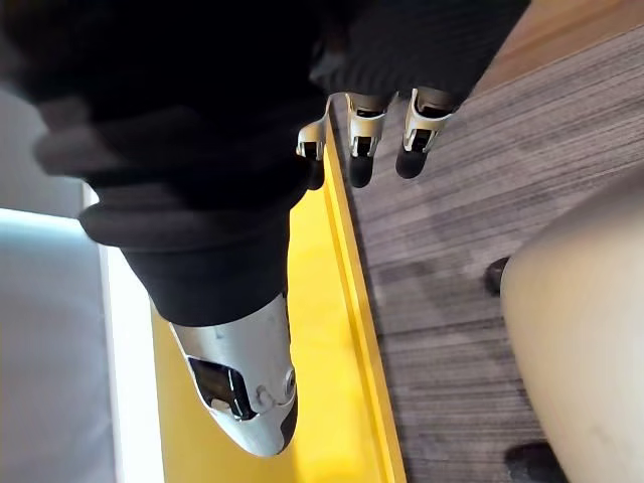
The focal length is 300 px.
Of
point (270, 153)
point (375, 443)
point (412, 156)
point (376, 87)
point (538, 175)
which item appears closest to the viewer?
point (270, 153)

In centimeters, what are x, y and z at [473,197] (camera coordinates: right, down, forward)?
(29.8, -10.3, 57.7)

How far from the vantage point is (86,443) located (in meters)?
0.80

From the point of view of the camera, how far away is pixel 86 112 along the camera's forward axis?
1.65 inches

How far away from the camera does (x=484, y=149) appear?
1.885 feet

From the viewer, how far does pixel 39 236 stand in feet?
2.69

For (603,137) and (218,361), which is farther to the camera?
(603,137)

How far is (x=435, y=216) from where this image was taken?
0.61 m

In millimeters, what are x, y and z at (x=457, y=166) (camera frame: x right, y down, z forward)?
(276, -167, 595)

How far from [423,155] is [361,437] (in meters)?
0.40

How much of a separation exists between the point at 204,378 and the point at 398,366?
2.023ft

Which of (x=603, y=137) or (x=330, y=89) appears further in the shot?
(x=603, y=137)

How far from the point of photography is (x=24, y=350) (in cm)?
73.7

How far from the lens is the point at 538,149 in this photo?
53.3 cm

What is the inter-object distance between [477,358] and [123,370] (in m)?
0.93

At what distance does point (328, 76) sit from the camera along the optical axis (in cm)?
6.5

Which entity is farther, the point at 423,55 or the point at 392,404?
the point at 392,404

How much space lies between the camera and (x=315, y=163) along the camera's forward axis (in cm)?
15.3

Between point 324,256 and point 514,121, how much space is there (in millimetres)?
429

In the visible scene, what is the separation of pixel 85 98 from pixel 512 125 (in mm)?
679

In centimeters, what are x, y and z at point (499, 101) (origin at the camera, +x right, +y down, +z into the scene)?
(34.2, -28.1, 56.9)

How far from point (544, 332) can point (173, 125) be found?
15.8 centimetres

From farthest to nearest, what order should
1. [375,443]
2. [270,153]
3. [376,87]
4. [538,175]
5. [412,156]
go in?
[538,175], [375,443], [412,156], [376,87], [270,153]
